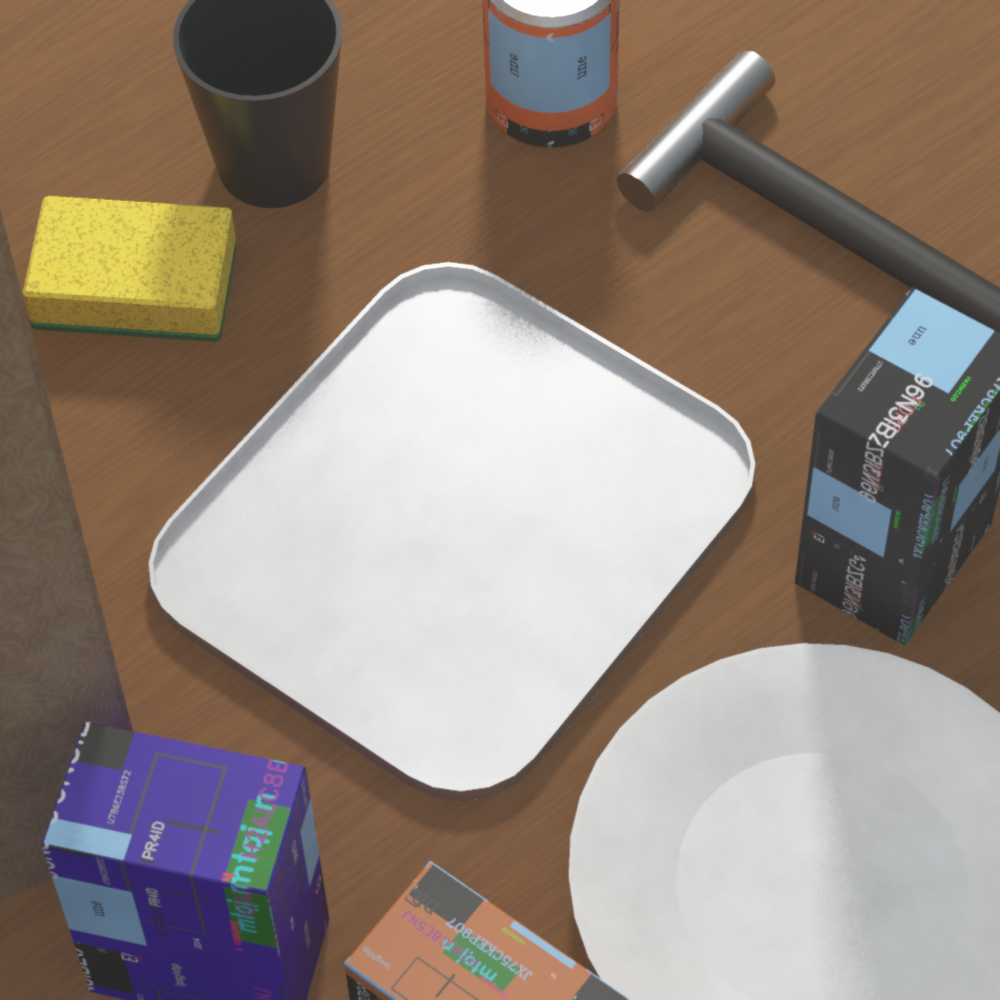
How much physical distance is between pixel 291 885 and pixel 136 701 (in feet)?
0.701

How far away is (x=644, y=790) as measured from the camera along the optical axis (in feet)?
4.901

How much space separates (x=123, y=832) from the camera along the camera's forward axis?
52.06 inches

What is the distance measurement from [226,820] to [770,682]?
321 millimetres

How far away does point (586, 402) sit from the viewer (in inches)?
64.00

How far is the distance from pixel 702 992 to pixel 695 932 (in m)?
0.033

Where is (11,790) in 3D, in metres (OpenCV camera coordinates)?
(-0.222, 0.132, 1.402)

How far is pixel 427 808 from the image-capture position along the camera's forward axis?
4.938ft

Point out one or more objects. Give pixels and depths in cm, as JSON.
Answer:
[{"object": "box", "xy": [903, 467], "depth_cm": 142.4}]

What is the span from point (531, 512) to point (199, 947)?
325mm

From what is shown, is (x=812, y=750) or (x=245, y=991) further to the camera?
(x=812, y=750)

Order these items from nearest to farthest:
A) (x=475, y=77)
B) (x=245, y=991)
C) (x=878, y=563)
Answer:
(x=245, y=991) → (x=878, y=563) → (x=475, y=77)

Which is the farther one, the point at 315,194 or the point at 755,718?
the point at 315,194

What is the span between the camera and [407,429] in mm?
1619

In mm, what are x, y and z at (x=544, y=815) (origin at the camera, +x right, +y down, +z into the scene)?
(22, 154, 1502)

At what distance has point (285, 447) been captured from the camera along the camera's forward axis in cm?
161.4

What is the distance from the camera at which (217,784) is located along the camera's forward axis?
4.376ft

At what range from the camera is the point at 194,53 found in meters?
1.654
